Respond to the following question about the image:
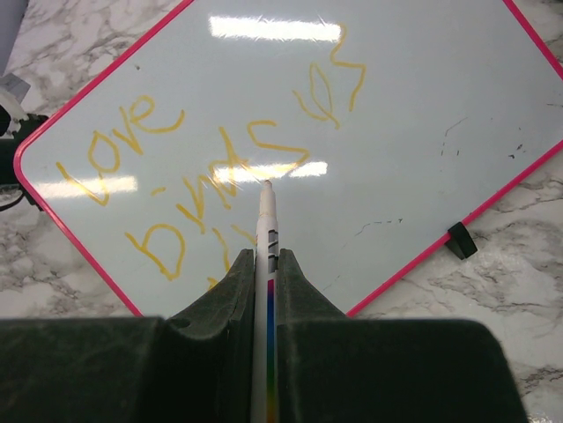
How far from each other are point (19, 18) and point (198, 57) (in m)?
0.760

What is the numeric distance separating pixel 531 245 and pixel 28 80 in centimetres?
82.9

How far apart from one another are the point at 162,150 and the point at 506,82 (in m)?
0.298

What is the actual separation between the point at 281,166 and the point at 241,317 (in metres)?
0.219

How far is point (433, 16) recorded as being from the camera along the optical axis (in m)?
0.287

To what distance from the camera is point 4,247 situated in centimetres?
53.8

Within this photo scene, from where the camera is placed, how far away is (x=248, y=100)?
0.961ft

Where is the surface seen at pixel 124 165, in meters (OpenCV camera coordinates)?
(-0.135, -0.040, 0.298)

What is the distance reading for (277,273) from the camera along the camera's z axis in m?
0.129

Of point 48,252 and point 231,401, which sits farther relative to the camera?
point 48,252

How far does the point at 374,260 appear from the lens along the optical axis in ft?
0.985

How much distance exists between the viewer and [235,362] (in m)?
0.080

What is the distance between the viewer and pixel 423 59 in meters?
0.289

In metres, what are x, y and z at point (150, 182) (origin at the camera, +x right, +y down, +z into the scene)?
(-0.113, -0.025, 0.299)

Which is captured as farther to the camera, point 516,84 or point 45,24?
point 45,24

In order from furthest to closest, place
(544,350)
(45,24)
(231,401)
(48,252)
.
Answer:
(45,24) → (48,252) → (544,350) → (231,401)

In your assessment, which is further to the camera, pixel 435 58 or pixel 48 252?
pixel 48 252

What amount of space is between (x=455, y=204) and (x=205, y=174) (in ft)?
0.712

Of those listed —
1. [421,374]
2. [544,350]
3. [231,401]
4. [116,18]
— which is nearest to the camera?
[421,374]

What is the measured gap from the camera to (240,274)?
0.372 feet

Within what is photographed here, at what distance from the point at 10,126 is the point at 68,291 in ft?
0.723

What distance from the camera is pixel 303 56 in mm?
290

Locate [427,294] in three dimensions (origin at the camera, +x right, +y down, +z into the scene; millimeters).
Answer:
(136, 77, 318)
